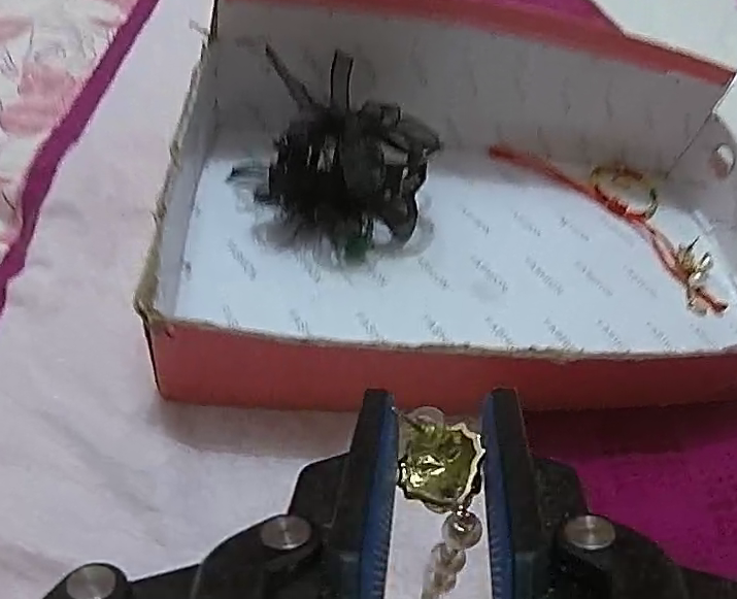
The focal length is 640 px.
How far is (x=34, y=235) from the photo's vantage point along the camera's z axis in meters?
0.244

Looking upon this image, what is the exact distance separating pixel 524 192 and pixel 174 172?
0.176 m

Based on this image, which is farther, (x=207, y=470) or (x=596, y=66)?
(x=596, y=66)

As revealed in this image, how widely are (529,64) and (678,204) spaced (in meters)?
0.124

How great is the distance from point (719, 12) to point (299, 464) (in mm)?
683

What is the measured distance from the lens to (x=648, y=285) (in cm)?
27.9

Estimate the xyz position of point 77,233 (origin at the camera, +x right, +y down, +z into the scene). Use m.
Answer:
(-0.123, -0.026, 0.246)

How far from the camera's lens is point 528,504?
0.084 meters

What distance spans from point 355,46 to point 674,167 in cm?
20.2

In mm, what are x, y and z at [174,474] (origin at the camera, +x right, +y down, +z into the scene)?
(-62, 56, 190)

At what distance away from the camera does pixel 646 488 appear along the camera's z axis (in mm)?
209

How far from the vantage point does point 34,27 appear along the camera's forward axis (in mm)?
333

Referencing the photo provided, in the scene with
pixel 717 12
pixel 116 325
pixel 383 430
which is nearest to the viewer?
pixel 383 430

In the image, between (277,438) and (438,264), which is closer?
(277,438)

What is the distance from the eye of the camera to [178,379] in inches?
7.74

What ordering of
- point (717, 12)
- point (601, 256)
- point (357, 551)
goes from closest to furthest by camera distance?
point (357, 551), point (601, 256), point (717, 12)

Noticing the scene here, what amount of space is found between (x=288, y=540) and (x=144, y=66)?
1.046 feet

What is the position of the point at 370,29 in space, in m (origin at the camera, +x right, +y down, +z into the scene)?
(-0.001, -0.122, 0.269)

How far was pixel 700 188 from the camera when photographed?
0.318 metres

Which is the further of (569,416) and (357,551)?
(569,416)

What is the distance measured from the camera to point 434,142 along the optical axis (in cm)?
27.1

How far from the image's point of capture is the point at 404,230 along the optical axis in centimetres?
27.0

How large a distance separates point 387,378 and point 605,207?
18.1cm
